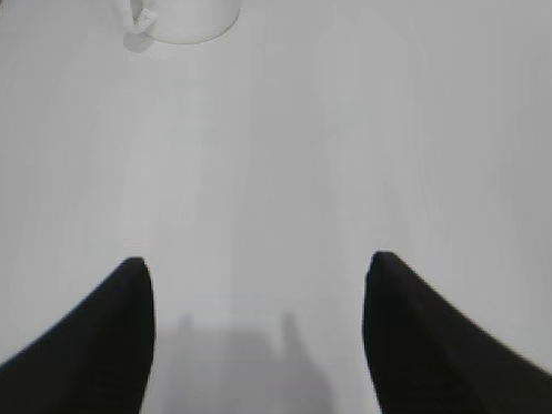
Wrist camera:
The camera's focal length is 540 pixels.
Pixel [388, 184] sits 34 cm from the camera.
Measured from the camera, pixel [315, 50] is 40 cm away.
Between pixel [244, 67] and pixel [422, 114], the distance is 13 cm.
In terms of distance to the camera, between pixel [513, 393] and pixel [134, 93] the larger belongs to pixel [134, 93].
